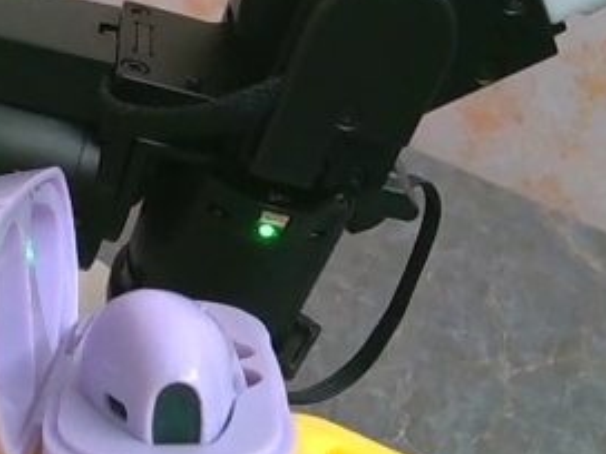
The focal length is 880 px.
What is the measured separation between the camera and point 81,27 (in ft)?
0.709

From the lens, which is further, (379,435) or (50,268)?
(379,435)

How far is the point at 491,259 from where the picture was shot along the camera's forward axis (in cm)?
62.1

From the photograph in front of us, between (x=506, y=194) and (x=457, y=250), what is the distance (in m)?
0.106

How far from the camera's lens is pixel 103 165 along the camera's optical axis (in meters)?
0.215

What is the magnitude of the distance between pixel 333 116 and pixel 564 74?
0.562 metres

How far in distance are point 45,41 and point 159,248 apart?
6.8 cm

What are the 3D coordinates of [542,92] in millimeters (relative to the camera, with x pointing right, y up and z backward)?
(186, 108, -725)

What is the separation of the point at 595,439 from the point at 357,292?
0.484 ft

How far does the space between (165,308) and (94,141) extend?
155 millimetres

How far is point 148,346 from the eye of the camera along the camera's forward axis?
65 mm

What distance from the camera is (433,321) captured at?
21.56 inches

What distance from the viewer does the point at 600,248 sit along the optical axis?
2.197 ft

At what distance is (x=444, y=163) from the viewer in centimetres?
72.0

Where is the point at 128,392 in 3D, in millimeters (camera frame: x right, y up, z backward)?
(-13, -12, -64)

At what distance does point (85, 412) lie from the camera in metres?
0.066

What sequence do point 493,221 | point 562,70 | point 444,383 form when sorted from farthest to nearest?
point 562,70 → point 493,221 → point 444,383

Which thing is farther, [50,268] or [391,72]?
[391,72]

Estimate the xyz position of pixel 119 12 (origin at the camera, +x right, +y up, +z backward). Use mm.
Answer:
(-50, 59, -233)

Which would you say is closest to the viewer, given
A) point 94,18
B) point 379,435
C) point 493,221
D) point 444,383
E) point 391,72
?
point 391,72

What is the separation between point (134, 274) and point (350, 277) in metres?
0.315

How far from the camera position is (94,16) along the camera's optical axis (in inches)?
8.82

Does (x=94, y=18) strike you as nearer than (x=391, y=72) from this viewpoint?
No
